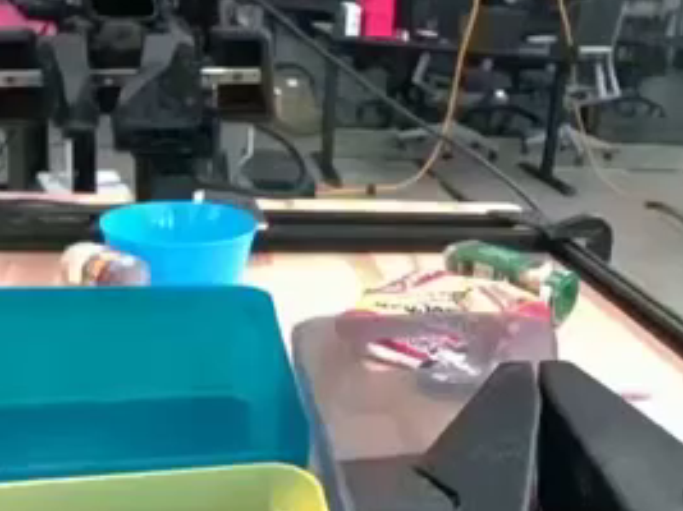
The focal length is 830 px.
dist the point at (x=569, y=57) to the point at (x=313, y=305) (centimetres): 420
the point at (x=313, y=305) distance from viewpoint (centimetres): 66
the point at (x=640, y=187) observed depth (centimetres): 470
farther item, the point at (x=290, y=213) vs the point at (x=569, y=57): point at (x=569, y=57)
